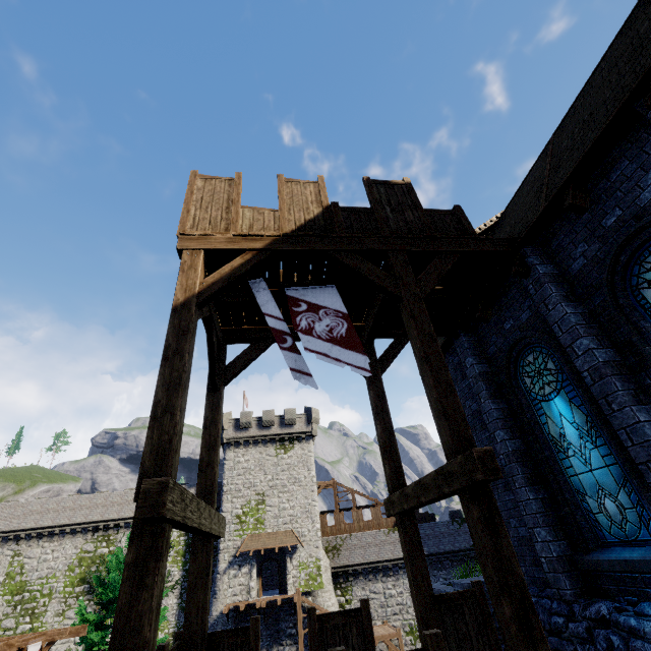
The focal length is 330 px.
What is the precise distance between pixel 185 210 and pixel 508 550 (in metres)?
7.36

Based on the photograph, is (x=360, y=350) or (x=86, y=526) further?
(x=86, y=526)

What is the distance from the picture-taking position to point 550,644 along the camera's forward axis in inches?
234

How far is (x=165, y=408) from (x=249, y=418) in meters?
35.1

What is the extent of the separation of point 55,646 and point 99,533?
324 inches

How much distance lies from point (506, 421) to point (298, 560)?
31553 mm

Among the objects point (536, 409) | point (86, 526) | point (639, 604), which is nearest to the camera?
point (639, 604)

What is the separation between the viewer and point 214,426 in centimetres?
694

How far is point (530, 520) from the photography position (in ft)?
22.0

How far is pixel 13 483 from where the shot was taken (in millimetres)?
64562

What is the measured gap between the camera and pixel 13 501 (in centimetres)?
3325

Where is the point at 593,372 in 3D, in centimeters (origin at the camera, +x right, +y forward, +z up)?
(435, 528, -77)

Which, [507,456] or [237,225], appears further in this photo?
[507,456]

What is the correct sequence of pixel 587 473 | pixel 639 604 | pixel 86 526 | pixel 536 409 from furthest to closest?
pixel 86 526 → pixel 536 409 → pixel 587 473 → pixel 639 604

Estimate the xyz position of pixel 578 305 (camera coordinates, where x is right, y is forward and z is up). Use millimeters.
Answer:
(4547, 5855, 357)

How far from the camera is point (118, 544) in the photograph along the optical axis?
3256 centimetres

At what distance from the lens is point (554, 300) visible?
5965 millimetres

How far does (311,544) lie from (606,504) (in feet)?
107

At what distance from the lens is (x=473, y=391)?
923 cm

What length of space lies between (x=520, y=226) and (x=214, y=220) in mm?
6623

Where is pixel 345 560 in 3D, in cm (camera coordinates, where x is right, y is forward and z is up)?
(200, 3278, -2372)

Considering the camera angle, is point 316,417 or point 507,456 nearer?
point 507,456

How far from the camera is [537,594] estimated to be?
675 cm
